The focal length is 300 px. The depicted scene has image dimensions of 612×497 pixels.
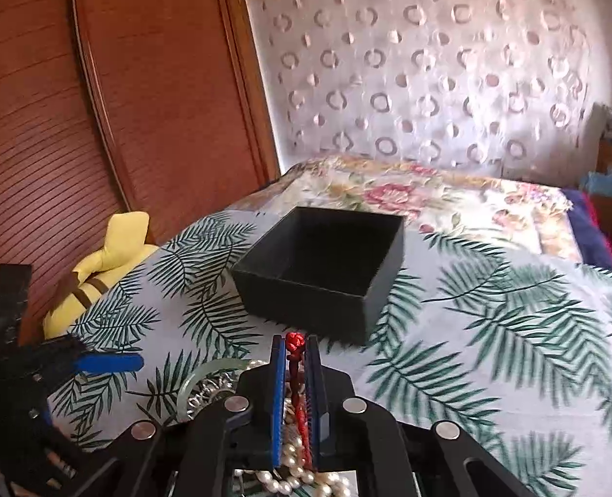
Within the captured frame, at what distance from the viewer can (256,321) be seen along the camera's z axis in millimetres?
282

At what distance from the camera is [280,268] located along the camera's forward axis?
1.070ft

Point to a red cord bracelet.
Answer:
(297, 382)

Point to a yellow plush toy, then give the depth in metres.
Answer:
(112,260), 0.593 metres

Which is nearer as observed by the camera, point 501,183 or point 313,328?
point 313,328

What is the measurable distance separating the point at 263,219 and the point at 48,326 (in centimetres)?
51.5

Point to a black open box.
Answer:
[326, 265]

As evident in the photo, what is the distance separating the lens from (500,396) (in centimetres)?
16.7

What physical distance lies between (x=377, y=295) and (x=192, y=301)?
8.24 inches

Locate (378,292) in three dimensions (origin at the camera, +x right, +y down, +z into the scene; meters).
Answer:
(0.059, 0.035, 0.237)

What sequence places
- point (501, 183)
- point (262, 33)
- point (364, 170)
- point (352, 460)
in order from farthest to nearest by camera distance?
point (262, 33) > point (364, 170) > point (501, 183) > point (352, 460)

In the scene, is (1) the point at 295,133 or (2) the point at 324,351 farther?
(1) the point at 295,133

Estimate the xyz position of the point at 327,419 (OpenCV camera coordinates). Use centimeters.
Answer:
(0.6, 4.4, 6.8)

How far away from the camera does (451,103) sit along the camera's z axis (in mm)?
1625

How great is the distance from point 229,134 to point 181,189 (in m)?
0.361

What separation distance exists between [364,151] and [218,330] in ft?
6.783

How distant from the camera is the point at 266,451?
5.9 cm

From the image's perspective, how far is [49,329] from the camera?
438 millimetres

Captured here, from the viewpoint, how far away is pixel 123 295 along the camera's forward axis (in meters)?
0.359

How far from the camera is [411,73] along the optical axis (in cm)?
163.8

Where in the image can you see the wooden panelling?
(29,139)
